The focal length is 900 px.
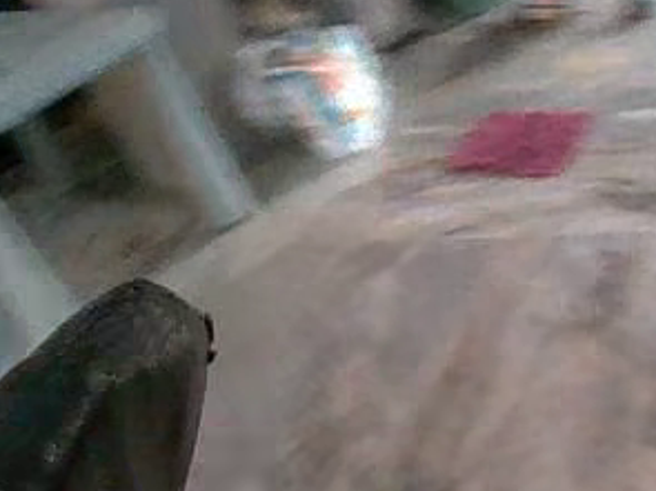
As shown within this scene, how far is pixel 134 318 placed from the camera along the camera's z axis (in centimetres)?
8.9

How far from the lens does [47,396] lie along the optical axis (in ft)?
0.24

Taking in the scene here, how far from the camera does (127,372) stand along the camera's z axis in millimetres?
81

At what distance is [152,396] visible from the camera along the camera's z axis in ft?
0.28

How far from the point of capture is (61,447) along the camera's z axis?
0.07m

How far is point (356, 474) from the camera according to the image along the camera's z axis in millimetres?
1150

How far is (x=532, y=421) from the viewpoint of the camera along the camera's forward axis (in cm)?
111.7
